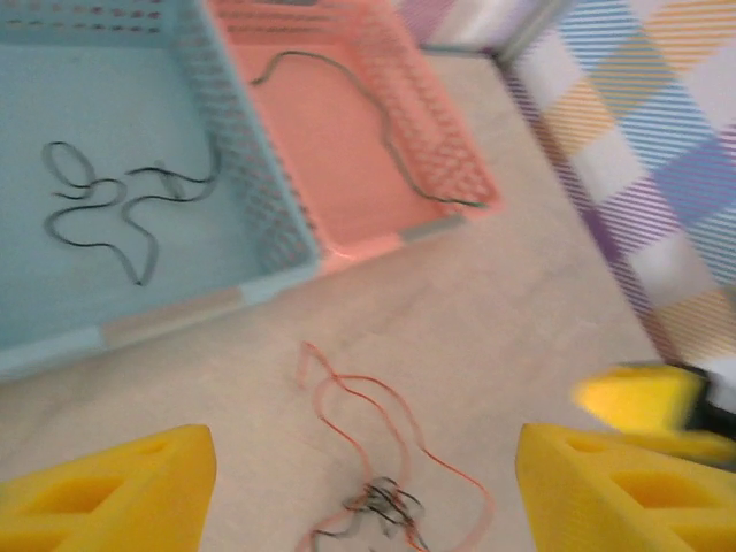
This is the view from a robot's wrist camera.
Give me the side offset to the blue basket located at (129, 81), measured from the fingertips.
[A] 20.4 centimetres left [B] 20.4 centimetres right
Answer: A
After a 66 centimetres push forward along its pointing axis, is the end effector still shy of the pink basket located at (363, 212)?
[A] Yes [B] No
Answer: B
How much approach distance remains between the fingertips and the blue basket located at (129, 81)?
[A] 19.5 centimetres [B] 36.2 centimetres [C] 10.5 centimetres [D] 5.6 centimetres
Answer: B
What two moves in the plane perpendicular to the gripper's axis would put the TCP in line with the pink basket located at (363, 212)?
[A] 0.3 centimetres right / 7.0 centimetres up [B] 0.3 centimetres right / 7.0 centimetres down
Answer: B
